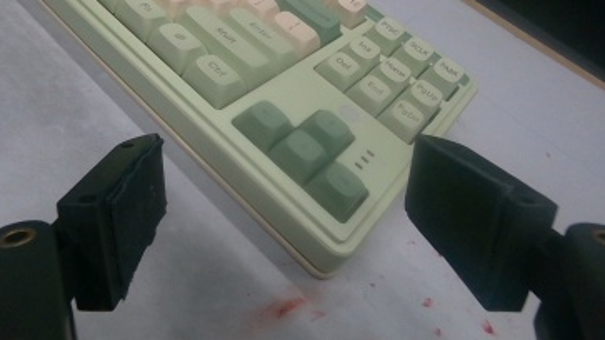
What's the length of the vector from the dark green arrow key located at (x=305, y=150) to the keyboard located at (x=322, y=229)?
2.9 cm

